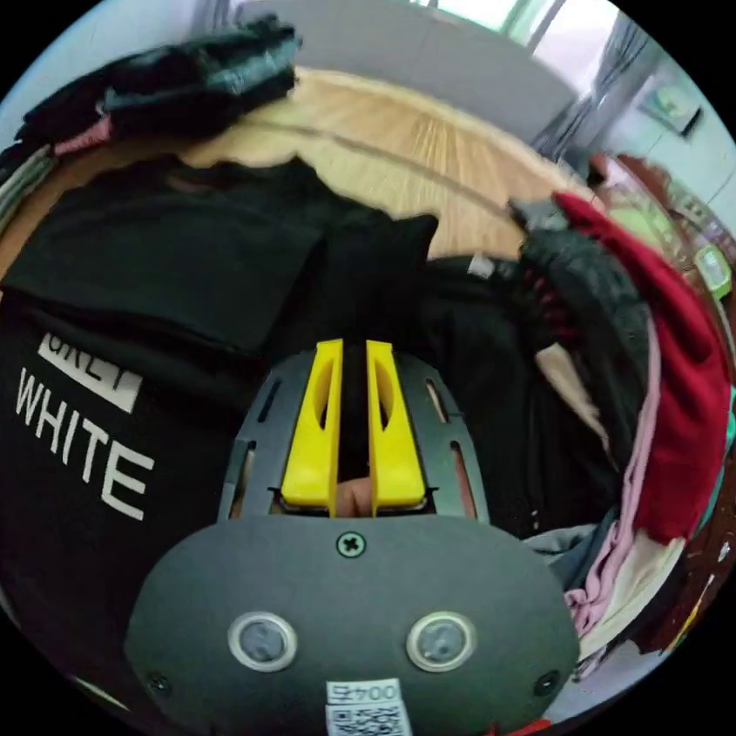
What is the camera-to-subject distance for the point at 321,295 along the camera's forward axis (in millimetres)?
199

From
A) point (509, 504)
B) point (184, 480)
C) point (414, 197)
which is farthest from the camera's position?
point (414, 197)

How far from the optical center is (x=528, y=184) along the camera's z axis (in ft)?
1.914

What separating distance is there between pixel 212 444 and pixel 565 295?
0.399 metres

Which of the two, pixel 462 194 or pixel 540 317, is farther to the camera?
pixel 462 194

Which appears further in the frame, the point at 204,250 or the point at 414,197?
the point at 414,197

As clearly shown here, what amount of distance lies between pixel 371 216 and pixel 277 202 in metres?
0.115

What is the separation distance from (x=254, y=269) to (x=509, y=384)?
0.269m

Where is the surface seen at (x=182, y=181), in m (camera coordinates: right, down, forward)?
(-0.267, -0.270, 0.225)

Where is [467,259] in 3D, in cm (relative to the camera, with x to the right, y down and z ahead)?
(11.6, -12.5, 25.3)

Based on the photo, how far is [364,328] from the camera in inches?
7.70

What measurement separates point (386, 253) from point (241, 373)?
0.530ft

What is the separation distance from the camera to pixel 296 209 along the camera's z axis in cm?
24.2

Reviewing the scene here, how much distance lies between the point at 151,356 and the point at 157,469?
0.299 feet

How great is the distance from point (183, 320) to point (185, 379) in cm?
4.7

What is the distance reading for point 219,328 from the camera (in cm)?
16.3

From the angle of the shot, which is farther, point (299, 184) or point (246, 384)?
point (299, 184)

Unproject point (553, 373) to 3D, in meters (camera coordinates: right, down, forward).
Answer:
(0.224, 0.007, 0.246)

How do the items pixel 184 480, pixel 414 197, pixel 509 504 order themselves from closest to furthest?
1. pixel 184 480
2. pixel 509 504
3. pixel 414 197

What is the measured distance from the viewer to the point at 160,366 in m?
0.149

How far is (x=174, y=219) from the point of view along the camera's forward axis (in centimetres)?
18.7

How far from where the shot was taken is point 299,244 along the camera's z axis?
20.2 cm

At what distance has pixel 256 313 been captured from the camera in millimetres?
175
